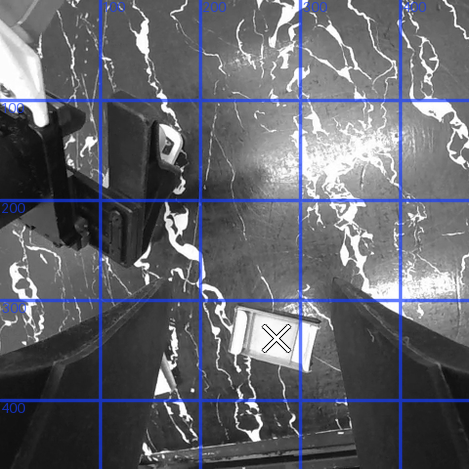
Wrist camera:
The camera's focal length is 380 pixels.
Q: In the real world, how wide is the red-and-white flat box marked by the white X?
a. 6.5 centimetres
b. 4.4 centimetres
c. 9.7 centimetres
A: b. 4.4 centimetres
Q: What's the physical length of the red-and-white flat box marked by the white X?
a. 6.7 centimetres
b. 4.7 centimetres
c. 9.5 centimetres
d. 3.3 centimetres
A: a. 6.7 centimetres
